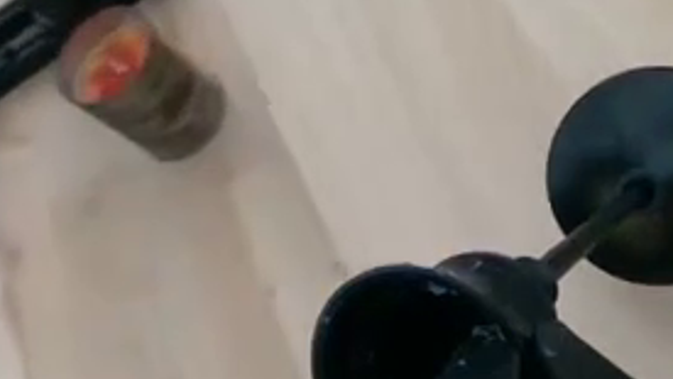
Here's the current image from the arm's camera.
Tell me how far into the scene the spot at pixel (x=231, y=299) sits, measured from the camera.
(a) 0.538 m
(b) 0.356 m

a

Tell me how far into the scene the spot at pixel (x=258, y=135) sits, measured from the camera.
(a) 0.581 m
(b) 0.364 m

a

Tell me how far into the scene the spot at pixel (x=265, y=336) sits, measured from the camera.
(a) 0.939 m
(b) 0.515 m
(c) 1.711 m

b

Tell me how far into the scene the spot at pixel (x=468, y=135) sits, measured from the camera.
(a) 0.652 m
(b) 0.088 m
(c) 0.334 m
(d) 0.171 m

c

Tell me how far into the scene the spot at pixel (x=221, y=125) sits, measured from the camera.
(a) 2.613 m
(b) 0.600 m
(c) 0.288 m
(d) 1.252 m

b

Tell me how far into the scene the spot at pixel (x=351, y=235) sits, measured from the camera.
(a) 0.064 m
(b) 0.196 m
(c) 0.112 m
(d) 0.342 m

d

